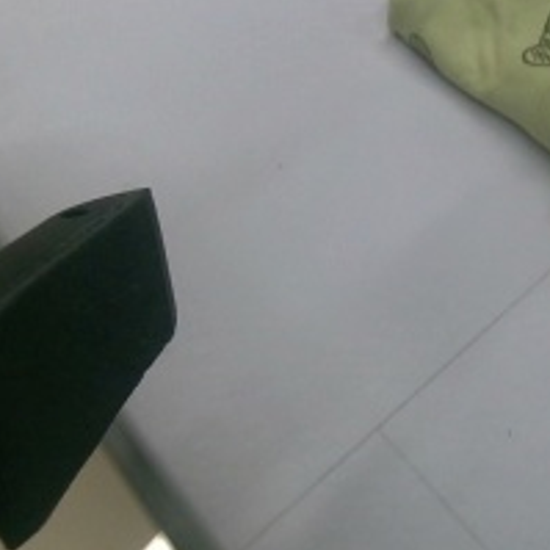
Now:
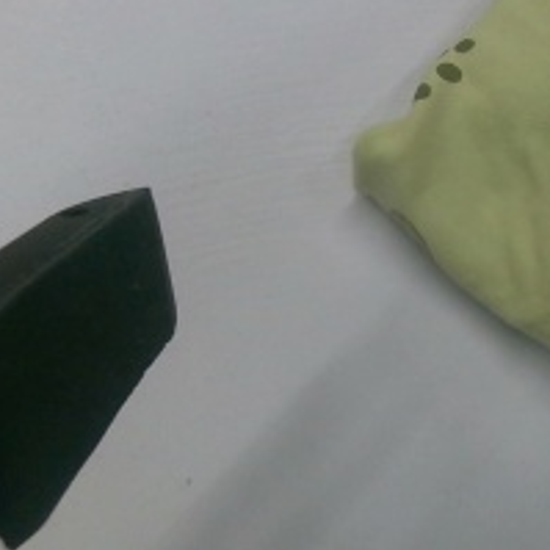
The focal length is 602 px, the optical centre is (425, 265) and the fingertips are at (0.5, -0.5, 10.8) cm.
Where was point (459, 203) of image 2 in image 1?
[451, 28]
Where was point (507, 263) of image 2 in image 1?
[478, 61]
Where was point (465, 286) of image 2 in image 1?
[451, 77]
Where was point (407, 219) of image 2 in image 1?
[420, 37]
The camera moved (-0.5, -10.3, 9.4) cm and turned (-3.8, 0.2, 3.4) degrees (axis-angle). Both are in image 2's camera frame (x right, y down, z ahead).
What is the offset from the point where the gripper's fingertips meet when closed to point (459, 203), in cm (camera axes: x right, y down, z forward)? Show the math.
In image 1: (451, 28)
Lens distortion: small
Corrected for the turn = (451, 28) rotated by (3.8, -0.2, -3.4) degrees = (434, -20)
Parallax in y = -20 − 203 = -223 px
Pixels from centre = -20 − 265 = -285 px
Depth = (focal length × move down − pixels from centre × move ahead) / parallax = (602 × (-10.3) − (-285) × 9.4) / (-223) = (-6200.6 − (-2679)) / (-223) = -3521.6 / (-223) = 15.8 cm
Right of the camera = (x − centre x) × depth / focal length = (459 − 425) × 15.8 / 602 = 0.9 cm
Down from the camera = (y − centre y) × depth / focal length = (203 − 265) × 15.8 / 602 = -1.6 cm
From the fingertips = (right, down, depth) − fingertips = (0.9, -1.6, 15.8) − (0.5, -0.5, 10.8) = (0.4, -1.1, 5.0) cm
Between the fingers? no
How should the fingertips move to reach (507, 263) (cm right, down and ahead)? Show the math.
In image 1: (478, 61)
Lens distortion: small
Corrected for the turn = (478, 61) rotated by (3.8, -0.2, -3.4) degrees = (464, 13)
Parallax in y = 13 − 263 = -250 px
Pixels from centre = 13 − 265 = -252 px
Depth = (focal length × move down − pixels from centre × move ahead) / parallax = (602 × (-10.3) − (-252) × 9.4) / (-250) = (-6200.6 − (-2368.8)) / (-250) = -3831.8 / (-250) = 15.3 cm
Right of the camera = (x − centre x) × depth / focal length = (507 − 425) × 15.3 / 602 = 2.1 cm
Down from the camera = (y − centre y) × depth / focal length = (263 − 265) × 15.3 / 602 = -0.1 cm
From the fingertips = (right, down, depth) − fingertips = (2.1, -0.1, 15.3) − (0.5, -0.5, 10.8) = (1.6, 0.4, 4.5) cm
Between the fingers? no
